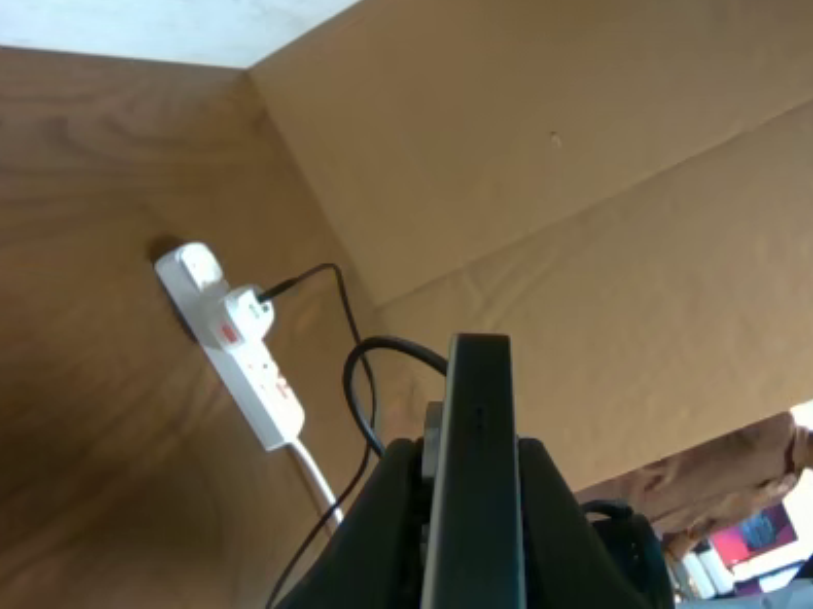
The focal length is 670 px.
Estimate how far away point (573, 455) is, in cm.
103.1
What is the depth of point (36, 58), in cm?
57.4
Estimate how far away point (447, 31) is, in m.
0.931
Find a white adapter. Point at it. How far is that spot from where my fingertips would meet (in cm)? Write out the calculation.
Where the fingertips would meet: at (462, 476), depth ≈ 9.5 cm
White adapter: at (227, 319), depth ≈ 58.1 cm
Ahead = object depth − fingertip depth = 58.1 − 9.5 = 48.6 cm
Right of the fingertips ≈ -20.9 cm
Down from the fingertips ≈ 3.6 cm
Distance = √(ahead² + right² + down²) = √(48.6² + (-20.9)² + 3.6²) = 53.0 cm
